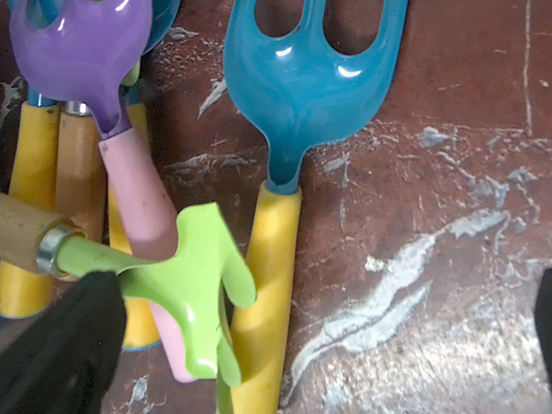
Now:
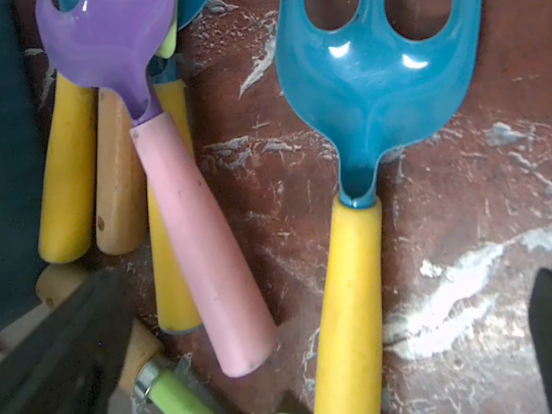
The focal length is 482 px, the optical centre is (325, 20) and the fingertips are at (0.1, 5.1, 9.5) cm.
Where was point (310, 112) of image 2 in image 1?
[251, 110]
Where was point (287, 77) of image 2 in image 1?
[235, 81]
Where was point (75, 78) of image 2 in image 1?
[47, 92]
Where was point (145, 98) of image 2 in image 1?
[115, 113]
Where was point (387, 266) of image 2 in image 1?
[336, 264]
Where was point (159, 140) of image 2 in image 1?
[127, 153]
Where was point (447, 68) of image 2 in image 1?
[373, 76]
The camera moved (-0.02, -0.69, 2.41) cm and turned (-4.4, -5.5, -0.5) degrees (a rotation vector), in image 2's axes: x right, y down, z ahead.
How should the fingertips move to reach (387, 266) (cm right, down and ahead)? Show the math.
In image 1: (336, 264)
Lens distortion: small
With the camera's turn undone = (336, 264) rotated by (4.4, 5.5, 0.5) degrees = (379, 221)
Parallax in y = 221 - 266 = -45 px
Pixels from centre = 221 - 20 = 201 px
Depth = (focal length · move down - pixels from centre · move ahead) / parallax = (482 · (-0.69) - 201 · 2.41) / (-45) = (-332.58 - 484.41) / (-45) = -816.99 / (-45) = 18.2 cm
Right of the camera ≈ 2.3 cm
Down from the camera ≈ 8.7 cm
Offset = (right, down, depth) - fingertips = (2.3, 8.7, 18.2) - (0.1, 5.1, 9.5) = (2.2, 3.6, 8.7) cm
If I closed now, would that point be between the fingertips? no
